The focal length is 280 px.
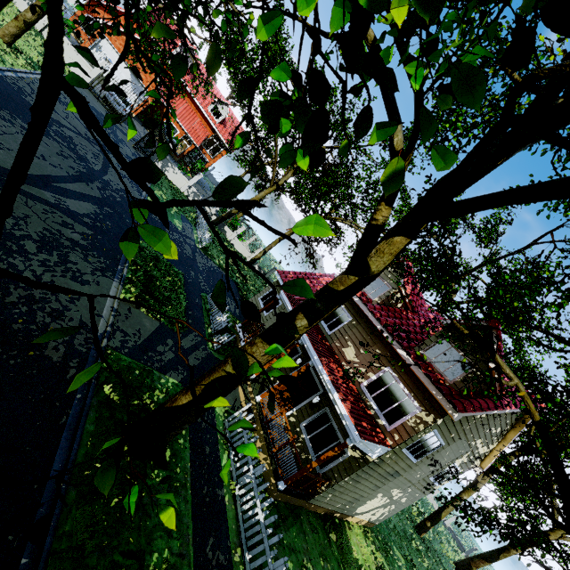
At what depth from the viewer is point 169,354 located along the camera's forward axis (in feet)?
30.2

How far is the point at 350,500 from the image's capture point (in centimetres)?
1134

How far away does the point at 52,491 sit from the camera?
14.8 feet

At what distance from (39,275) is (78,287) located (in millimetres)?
978

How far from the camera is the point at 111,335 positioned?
768 cm

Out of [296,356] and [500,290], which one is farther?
[296,356]

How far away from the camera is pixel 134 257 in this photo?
36.6 ft

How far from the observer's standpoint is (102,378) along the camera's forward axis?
21.7ft

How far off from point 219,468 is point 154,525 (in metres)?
2.58

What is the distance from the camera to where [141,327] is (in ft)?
29.2

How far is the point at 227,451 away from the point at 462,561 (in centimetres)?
3225

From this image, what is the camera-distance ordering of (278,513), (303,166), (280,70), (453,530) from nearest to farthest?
1. (280,70)
2. (303,166)
3. (278,513)
4. (453,530)

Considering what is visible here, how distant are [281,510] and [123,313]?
793 cm

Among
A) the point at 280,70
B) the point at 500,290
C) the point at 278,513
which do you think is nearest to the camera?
the point at 280,70

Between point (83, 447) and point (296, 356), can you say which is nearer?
point (83, 447)

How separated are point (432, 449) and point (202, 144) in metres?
39.0

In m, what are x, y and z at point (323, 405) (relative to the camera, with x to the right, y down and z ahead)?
(1.61, 5.03, 11.87)

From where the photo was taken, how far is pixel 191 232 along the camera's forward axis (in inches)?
810

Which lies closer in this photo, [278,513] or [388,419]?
[278,513]

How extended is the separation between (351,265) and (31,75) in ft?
59.7

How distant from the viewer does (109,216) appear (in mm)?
11680

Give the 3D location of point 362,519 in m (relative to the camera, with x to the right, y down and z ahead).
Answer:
(3.65, 11.12, 13.50)

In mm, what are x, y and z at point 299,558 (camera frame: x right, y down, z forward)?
(429, 7988, 8312)
